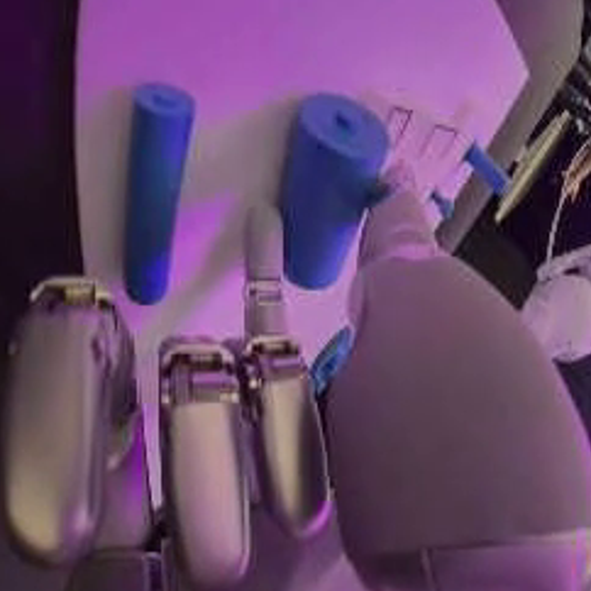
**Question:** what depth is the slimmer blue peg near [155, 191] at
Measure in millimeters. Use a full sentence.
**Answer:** Measured from the camera, the slimmer blue peg near [155, 191] is 74 mm away.

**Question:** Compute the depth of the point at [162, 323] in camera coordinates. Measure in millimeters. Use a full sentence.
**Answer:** The range from the camera to the point at [162, 323] is 126 mm.

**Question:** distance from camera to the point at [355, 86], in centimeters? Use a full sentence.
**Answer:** The distance from the camera to the point at [355, 86] is 11.7 cm.

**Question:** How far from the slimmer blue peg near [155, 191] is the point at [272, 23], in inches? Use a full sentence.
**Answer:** Measured in 3D, the distance from the point at [272, 23] to the slimmer blue peg near [155, 191] is 1.9 in.

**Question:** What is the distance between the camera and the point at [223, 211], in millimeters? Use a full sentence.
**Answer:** In this image, the depth of the point at [223, 211] is roughly 114 mm.

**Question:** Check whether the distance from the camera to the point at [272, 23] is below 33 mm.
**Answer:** No.

